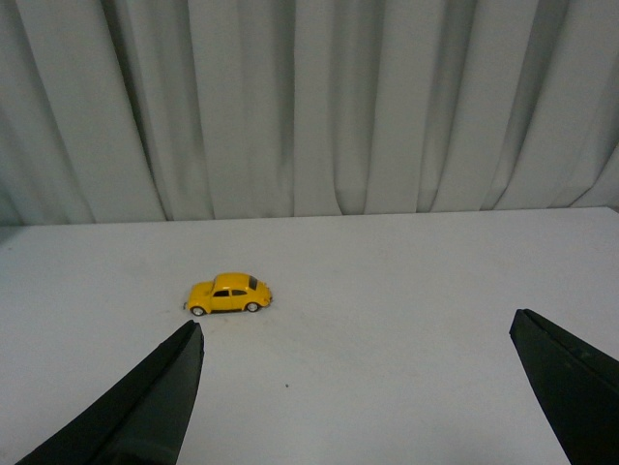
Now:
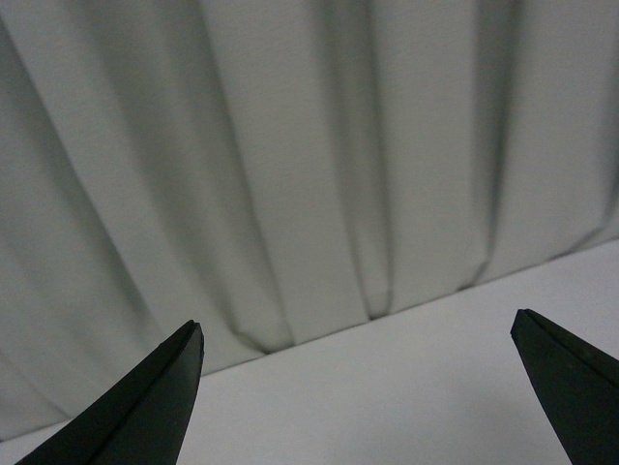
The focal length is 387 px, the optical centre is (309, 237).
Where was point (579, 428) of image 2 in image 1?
on the gripper
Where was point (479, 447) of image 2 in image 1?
hidden
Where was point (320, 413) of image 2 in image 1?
[398, 310]
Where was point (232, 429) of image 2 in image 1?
[326, 305]
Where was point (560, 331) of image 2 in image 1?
on the gripper
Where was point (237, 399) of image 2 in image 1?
[330, 288]
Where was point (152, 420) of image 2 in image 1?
on the gripper
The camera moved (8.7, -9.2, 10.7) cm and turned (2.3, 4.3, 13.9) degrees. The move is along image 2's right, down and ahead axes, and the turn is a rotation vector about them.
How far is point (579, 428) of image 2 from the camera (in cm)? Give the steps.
Same point in image 1: it moves with the camera, so can't triangulate
Depth ~ 7.8 cm
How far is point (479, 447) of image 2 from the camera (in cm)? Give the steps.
Same point in image 1: hidden, so can't triangulate
Depth ~ 33.5 cm
